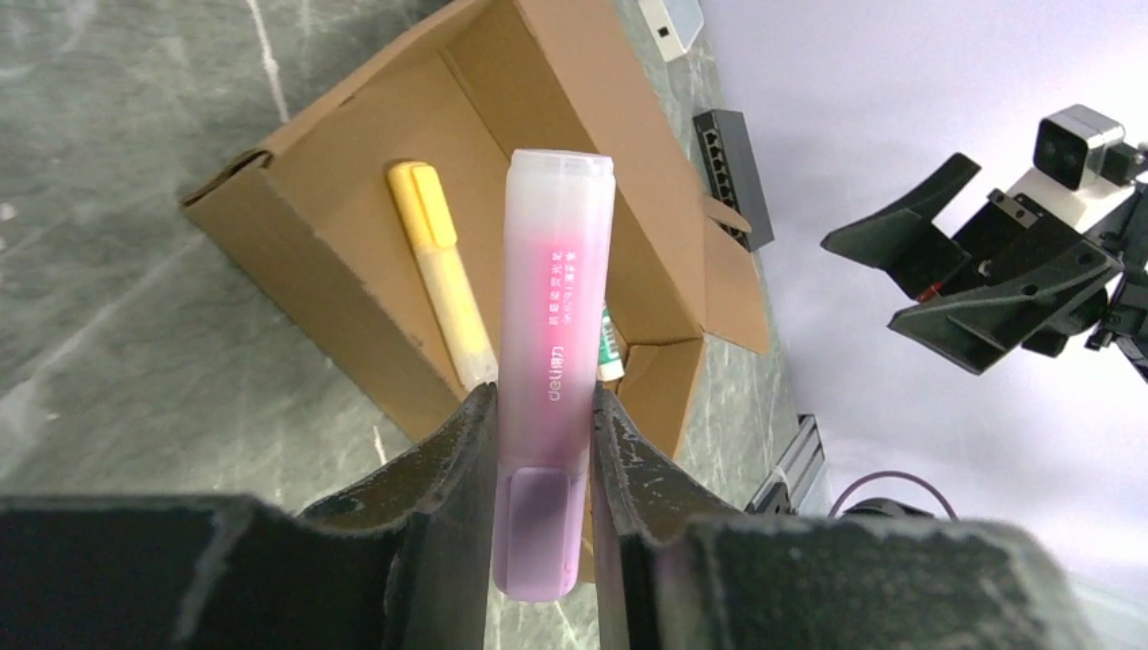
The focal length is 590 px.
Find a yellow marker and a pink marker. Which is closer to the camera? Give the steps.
Yellow marker: at (412, 176), depth ≈ 28.2 cm
Pink marker: at (559, 182), depth ≈ 12.0 cm
Compare the depths: 12.0 < 28.2
Closer to the camera: pink marker
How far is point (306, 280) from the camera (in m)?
0.213
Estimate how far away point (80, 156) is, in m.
0.192
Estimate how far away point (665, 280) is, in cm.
39.5
